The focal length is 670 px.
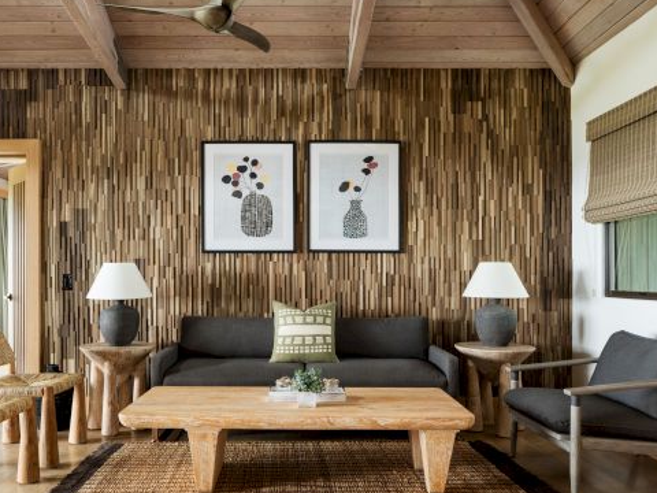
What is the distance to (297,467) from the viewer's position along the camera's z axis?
3676 mm

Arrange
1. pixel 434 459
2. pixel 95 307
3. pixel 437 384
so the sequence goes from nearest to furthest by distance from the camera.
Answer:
pixel 434 459
pixel 437 384
pixel 95 307

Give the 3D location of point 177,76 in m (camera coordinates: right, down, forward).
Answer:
(-1.20, -1.35, 5.31)

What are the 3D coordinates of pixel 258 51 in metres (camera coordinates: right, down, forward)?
(-0.54, -1.51, 5.19)

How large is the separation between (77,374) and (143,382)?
63cm

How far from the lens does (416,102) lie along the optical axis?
5.37 meters

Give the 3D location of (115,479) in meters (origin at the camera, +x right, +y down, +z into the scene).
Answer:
(-1.11, 1.21, 3.45)

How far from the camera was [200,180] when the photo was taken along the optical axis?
5.28m

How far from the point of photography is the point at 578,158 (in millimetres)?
5233

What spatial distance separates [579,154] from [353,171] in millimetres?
1736

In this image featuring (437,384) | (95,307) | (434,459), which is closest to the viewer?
(434,459)

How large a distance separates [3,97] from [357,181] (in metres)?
2.88

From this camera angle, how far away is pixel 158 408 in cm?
329

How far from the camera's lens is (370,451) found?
402 cm

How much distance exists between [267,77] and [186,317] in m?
1.98

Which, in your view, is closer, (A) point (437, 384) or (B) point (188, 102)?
(A) point (437, 384)

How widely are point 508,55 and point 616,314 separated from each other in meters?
2.14

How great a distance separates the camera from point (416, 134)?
211 inches

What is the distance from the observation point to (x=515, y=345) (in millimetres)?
4789

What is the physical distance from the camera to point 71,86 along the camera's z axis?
5.28 meters

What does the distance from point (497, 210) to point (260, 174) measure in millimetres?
1894

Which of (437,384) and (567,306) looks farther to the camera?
(567,306)

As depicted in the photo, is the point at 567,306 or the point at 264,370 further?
the point at 567,306
